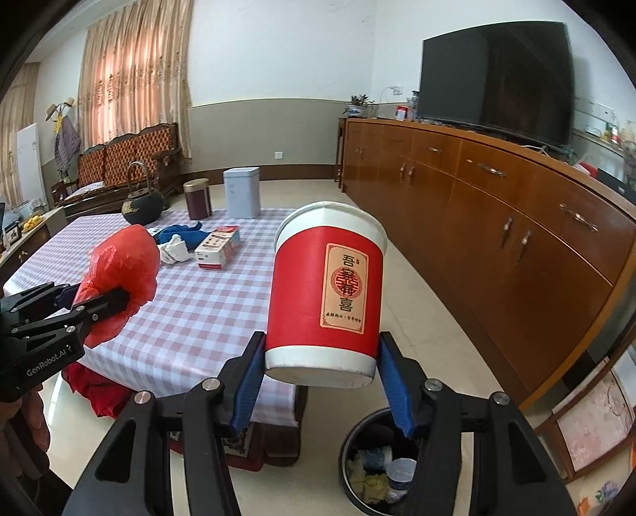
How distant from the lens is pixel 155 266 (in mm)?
153

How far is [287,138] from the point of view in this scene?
237.9cm

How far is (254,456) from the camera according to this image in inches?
16.41

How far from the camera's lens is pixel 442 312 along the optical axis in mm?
982

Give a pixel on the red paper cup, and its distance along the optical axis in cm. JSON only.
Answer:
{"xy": [326, 294], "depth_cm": 9.6}

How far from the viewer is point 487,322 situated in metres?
0.743

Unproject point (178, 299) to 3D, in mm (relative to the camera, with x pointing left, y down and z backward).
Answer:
(219, 40, -329)

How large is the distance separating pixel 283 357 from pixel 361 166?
1954mm

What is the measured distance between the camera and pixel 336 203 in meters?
0.117

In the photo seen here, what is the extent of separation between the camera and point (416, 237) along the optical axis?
1.200 meters

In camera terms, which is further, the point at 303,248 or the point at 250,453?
the point at 250,453

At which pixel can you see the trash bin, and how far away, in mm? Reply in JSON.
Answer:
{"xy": [358, 433], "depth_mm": 369}

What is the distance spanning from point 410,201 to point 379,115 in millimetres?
1498

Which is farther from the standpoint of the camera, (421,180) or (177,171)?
(177,171)

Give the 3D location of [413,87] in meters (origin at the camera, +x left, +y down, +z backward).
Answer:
(-0.771, -1.558, -1.485)

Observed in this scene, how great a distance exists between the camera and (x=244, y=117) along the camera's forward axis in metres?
2.145

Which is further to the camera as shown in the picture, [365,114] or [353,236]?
[365,114]

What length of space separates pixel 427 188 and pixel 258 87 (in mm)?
2183

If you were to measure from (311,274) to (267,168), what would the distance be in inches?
109.86

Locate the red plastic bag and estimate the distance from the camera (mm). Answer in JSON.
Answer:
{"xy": [121, 270], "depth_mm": 130}
